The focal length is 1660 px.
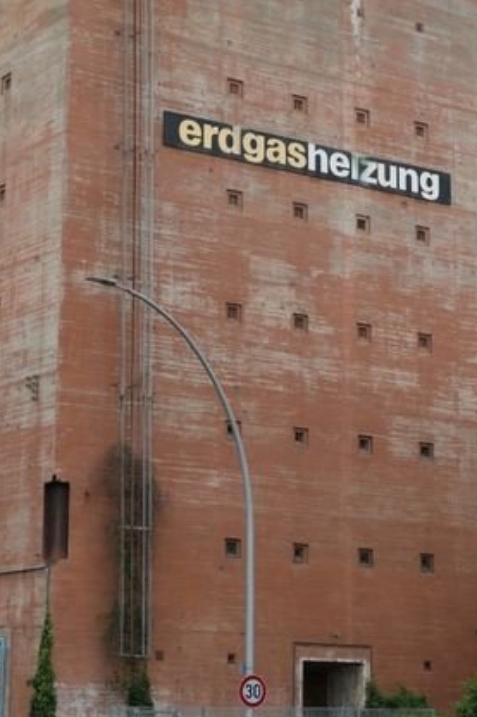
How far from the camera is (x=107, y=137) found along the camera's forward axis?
46.6 meters

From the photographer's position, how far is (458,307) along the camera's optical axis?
5207 cm

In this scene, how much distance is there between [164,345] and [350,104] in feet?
35.6

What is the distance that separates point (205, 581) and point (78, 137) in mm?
12774

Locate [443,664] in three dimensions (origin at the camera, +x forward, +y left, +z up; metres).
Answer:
(49.43, -6.08, -9.07)

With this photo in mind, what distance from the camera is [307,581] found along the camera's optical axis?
1858 inches

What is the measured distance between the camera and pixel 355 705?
47243 millimetres

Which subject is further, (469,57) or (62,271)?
(469,57)

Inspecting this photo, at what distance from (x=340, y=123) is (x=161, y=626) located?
16.7m

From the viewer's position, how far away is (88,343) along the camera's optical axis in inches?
1769

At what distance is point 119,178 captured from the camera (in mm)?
46472

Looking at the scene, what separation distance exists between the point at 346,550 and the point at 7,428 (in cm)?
1045

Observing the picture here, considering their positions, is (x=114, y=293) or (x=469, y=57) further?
(x=469, y=57)

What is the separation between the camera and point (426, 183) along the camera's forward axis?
52327 millimetres

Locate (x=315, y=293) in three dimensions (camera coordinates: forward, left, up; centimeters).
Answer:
(4924, -230, 192)

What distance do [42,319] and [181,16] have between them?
10267 millimetres

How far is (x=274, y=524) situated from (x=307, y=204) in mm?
9815

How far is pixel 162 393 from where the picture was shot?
45.6 m

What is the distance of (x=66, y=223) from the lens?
45.3 m

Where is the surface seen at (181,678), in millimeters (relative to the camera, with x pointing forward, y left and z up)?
(44439, 1521, -8542)
